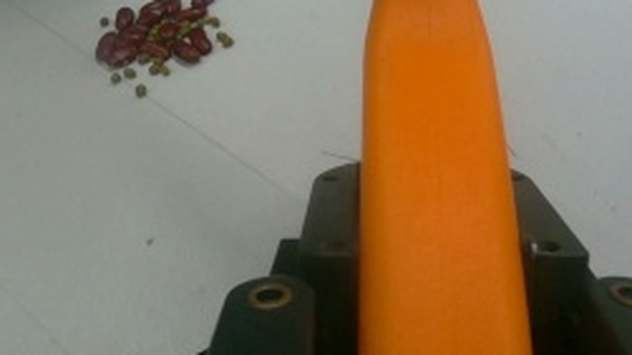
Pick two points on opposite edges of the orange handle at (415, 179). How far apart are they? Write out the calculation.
True size ≈ 2.3 cm
Endpoints: (360, 181), (508, 177)
Size in pixels = sqrt((508 - 360)^2 + (181 - 177)^2) = 148 px
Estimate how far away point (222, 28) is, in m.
0.27
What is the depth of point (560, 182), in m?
0.22
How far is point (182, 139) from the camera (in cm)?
23.2
